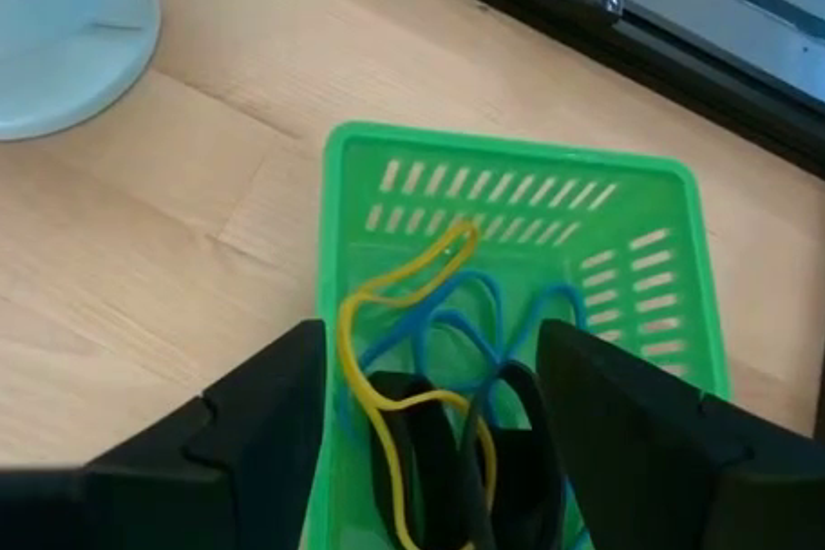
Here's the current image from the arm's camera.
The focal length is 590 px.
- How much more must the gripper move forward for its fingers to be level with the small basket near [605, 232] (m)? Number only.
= 0.095
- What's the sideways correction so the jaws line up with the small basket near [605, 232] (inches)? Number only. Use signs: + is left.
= -2.6
